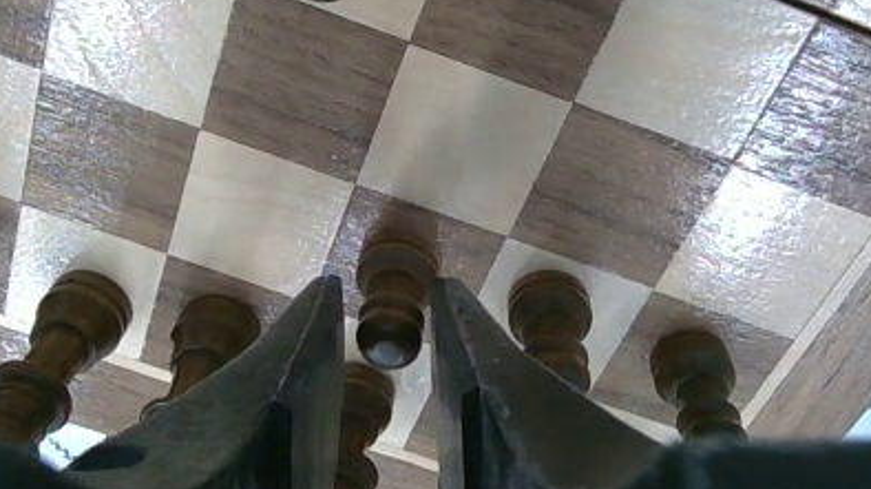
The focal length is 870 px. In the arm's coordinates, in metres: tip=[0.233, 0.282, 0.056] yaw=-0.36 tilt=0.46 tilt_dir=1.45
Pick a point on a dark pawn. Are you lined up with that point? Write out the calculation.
Dark pawn: at (387, 326)
Going straight down, the gripper lands at: (381, 299)
Error right in the picture ≈ 0.001 m
Error up in the picture ≈ -0.003 m
Picture right, in the arm's axes = (cos(yaw), sin(yaw)) = (cos(-0.36), sin(-0.36)) = (0.936, -0.352)
Picture up, in the arm's axes = (-sin(yaw), cos(yaw)) = (0.352, 0.936)
Move = error right × picture right + error up × picture up = 0.001 × (0.936, -0.352) + (-0.003) × (0.352, 0.936) = (0.000, -0.003) m
Goal = tip + move = (0.233, 0.282) + (0.000, -0.003) = (0.233, 0.279) m
Length of the move = √(0.000² + (-0.003)²) = 0.003 m
Lined up (within 0.02 m)? 0.003 < 0.02, so yes
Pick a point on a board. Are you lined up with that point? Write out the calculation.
Board: at (427, 125)
Going straight down, the gripper lands at: (381, 299)
Error right in the picture ≈ 0.006 m
Error up in the picture ≈ 0.026 m
Picture right, in the arm's axes = (cos(yaw), sin(yaw)) = (cos(-0.36), sin(-0.36)) = (0.936, -0.352)
Picture up, in the arm's axes = (-sin(yaw), cos(yaw)) = (0.352, 0.936)
Move = error right × picture right + error up × picture up = 0.006 × (0.936, -0.352) + 0.026 × (0.352, 0.936) = (0.015, 0.022) m
Goal = tip + move = (0.233, 0.282) + (0.015, 0.022) = (0.248, 0.304) m
Length of the move = √(0.015² + 0.022²) = 0.027 m
Lined up (within 0.02 m)? 0.027 ≥ 0.02, so no
